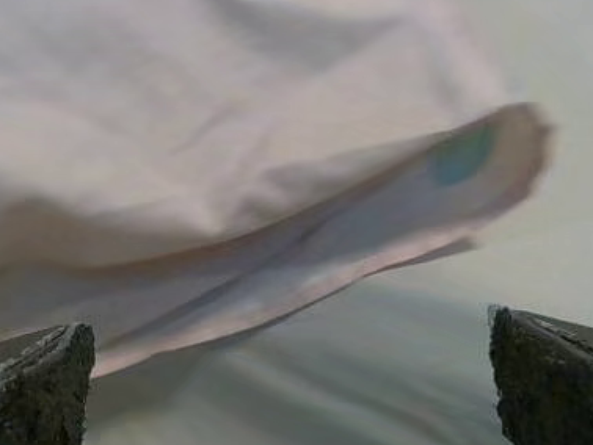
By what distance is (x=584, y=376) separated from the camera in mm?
81

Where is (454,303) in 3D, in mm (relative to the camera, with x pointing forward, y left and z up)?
(265, -63, -33)

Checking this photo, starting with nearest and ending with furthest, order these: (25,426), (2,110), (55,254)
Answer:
(25,426) < (2,110) < (55,254)

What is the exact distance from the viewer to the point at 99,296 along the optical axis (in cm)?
25.0

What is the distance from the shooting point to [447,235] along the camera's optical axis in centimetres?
27.0

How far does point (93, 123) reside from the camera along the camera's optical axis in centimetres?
20.3

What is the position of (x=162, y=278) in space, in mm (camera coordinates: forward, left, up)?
(249, 54, -22)

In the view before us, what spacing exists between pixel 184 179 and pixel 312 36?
0.212 feet

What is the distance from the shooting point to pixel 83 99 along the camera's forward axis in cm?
20.2

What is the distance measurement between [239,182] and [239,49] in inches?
1.75

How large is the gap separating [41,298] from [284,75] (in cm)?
12.8

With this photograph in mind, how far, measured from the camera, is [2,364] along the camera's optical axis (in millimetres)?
74

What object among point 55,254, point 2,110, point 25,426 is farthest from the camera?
point 55,254

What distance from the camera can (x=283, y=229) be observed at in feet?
0.822

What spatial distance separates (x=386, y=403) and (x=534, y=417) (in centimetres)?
19.7

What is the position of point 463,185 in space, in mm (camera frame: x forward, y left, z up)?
(247, -62, 13)

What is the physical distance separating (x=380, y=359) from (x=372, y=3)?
0.464 feet

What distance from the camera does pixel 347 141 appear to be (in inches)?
8.50

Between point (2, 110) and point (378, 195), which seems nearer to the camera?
point (2, 110)

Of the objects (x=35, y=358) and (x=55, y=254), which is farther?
(x=55, y=254)

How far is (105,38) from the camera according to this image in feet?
0.668

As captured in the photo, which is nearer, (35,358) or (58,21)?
(35,358)

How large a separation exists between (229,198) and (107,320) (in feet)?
0.297
